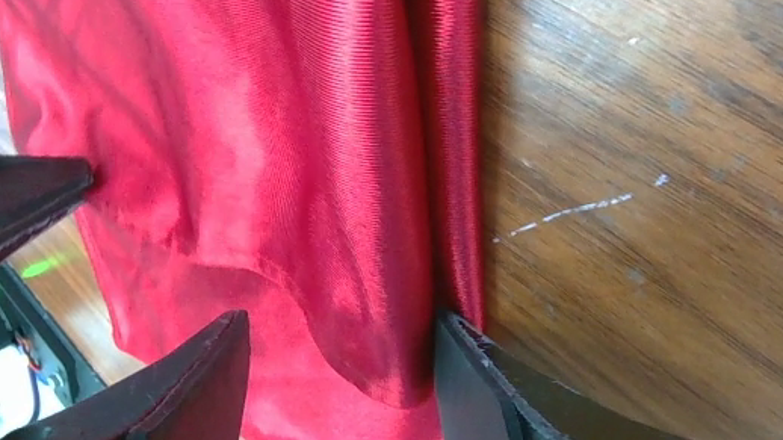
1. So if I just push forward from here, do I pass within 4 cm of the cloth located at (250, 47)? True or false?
False.
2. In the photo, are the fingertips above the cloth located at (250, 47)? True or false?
False.
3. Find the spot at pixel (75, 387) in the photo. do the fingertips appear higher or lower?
Higher.
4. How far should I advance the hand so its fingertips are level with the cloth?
5.2 cm.
